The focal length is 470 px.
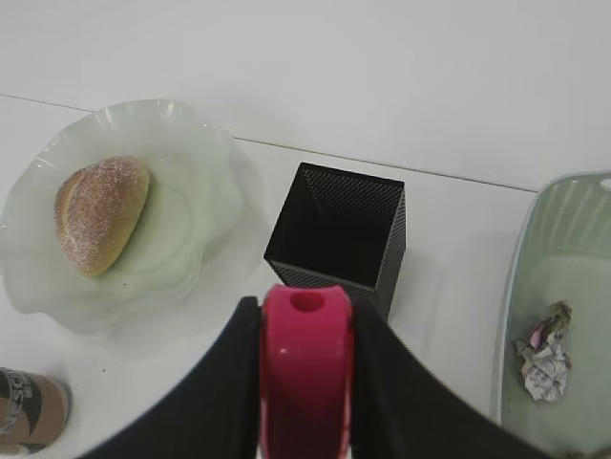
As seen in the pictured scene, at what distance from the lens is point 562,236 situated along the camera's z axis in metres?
0.34

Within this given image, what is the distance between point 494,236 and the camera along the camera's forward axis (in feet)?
1.24

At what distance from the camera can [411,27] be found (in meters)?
0.50

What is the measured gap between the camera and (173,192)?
18.02 inches

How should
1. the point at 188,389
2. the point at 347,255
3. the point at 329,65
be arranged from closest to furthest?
the point at 188,389, the point at 347,255, the point at 329,65

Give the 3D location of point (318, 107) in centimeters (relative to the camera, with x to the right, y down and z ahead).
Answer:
(1.1, -10.5, 47.4)

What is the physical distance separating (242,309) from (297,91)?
409 millimetres

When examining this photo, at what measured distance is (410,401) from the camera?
0.240 feet

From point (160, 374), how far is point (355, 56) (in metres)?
0.36

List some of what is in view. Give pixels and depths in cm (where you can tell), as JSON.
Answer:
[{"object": "basket", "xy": [516, 288]}, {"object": "pink sharpener", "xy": [305, 367], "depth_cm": 9.2}]

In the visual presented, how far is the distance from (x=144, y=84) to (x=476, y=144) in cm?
36.8

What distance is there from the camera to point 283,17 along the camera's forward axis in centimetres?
54.1

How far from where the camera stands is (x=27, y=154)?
0.53 m

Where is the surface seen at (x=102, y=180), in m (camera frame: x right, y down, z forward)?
(-0.175, -0.027, 0.402)

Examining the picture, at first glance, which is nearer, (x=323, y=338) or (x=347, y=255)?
(x=323, y=338)

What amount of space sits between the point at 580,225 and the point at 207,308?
29.5 centimetres

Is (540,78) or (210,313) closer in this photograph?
(210,313)

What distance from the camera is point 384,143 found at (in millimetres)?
439
